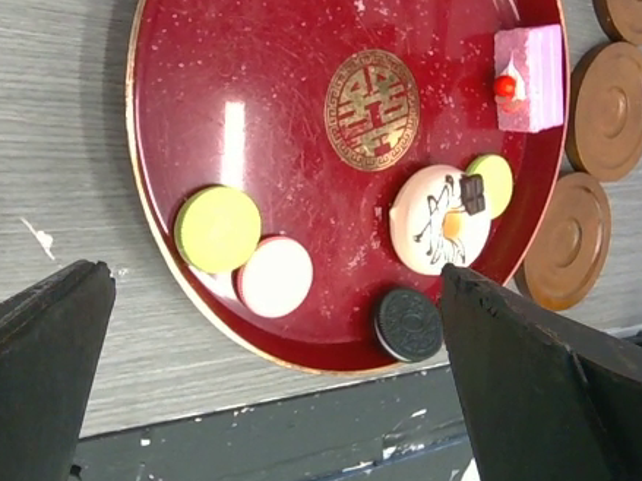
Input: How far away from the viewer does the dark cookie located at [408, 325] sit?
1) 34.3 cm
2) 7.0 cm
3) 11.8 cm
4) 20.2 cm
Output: 1
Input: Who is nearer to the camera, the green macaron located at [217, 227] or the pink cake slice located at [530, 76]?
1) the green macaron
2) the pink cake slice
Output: 1
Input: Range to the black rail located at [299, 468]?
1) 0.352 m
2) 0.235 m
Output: 1
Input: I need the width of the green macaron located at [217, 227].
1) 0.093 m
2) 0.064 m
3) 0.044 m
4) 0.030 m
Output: 3
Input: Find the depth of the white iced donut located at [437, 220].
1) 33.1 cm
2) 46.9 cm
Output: 1
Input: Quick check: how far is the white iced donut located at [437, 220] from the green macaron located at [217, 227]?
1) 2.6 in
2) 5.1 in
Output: 2
